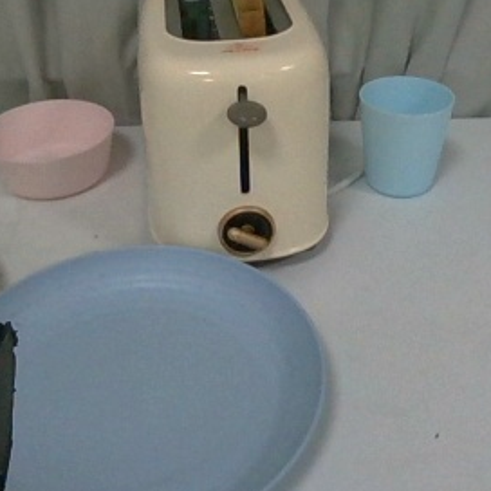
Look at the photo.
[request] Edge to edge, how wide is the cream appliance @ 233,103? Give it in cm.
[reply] Approx. 12.2 centimeters.
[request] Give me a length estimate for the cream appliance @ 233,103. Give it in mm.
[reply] Approx. 184 millimeters.
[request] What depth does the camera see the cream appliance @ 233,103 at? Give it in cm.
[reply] Approx. 44.2 centimeters.
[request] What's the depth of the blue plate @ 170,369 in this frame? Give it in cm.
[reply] Approx. 43.4 centimeters.
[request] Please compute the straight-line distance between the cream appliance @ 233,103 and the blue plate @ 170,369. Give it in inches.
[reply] Approx. 6.5 inches.
